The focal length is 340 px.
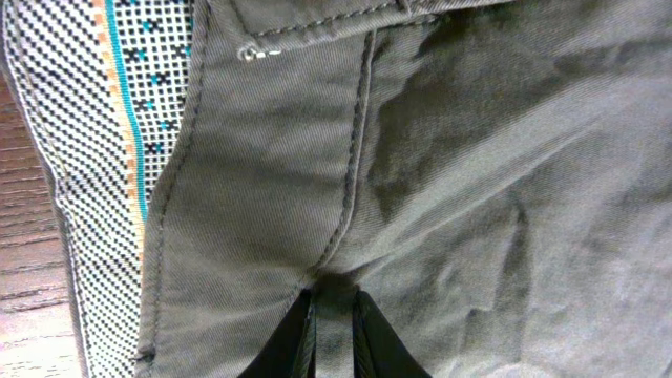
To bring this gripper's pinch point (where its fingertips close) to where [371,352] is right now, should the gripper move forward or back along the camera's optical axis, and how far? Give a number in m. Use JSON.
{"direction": "back", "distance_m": 0.033}

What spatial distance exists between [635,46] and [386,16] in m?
0.07

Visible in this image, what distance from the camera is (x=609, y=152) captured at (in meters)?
0.10

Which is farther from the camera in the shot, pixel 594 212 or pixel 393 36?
pixel 594 212

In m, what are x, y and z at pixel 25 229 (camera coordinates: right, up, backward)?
(-0.076, -0.010, -0.083)

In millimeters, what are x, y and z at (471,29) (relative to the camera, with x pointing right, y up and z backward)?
(34, 40, -84)

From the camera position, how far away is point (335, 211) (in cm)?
8.9

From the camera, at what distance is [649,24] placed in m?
0.09

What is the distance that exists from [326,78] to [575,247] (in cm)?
9.1

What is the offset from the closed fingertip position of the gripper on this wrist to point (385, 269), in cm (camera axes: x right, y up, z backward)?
(1.5, 1.1, -0.3)

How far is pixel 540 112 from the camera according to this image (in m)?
0.09

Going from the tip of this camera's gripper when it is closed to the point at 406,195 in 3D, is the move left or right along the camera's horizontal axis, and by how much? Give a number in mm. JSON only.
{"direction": "right", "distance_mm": 19}

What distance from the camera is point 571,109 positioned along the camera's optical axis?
3.56 inches

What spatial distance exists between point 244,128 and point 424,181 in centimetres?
4.7

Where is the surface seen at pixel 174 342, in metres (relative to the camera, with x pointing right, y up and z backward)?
(-0.045, -0.043, -0.095)

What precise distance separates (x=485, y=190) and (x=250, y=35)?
7.3 centimetres

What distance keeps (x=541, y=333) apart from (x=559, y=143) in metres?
0.06

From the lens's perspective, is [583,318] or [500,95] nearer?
[500,95]

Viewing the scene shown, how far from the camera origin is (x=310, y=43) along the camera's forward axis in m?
0.07

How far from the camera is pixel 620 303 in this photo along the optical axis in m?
0.11

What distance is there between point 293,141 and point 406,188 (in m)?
0.03

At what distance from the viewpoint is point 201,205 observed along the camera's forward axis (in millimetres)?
84

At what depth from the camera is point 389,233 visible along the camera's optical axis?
91 millimetres

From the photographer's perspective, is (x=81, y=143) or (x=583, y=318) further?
(x=583, y=318)

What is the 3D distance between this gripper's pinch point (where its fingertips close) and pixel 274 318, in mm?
17
